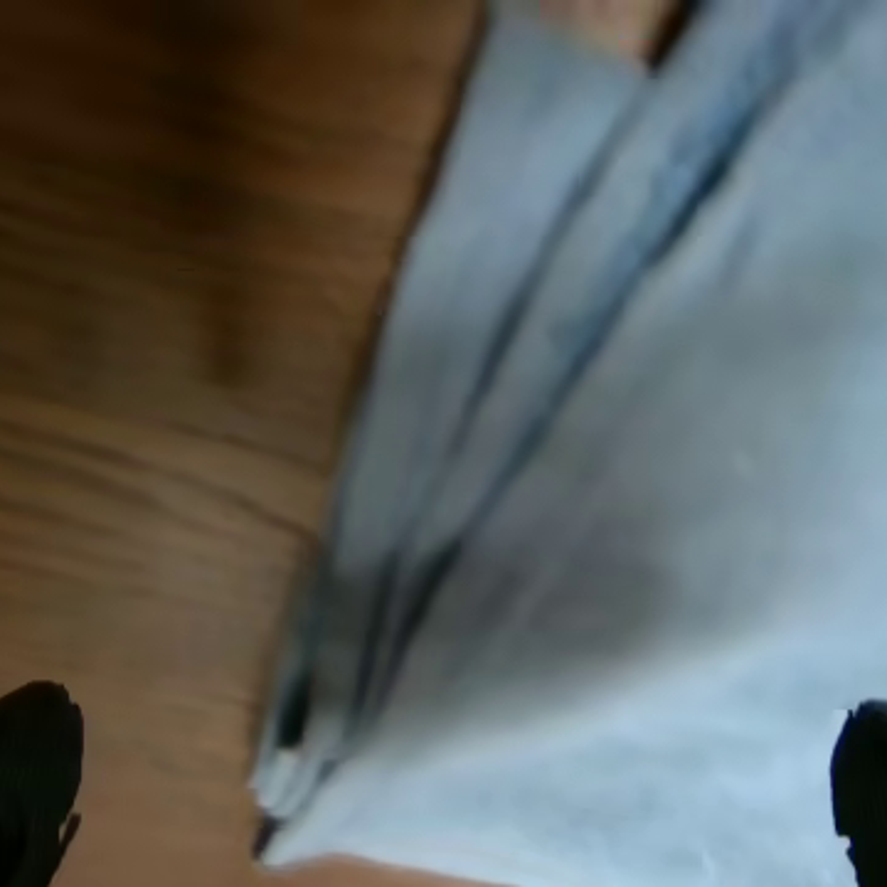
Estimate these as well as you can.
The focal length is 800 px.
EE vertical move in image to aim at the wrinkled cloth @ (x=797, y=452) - up
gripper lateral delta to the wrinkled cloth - right: 2.3 in
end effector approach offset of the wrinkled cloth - 2.0 in
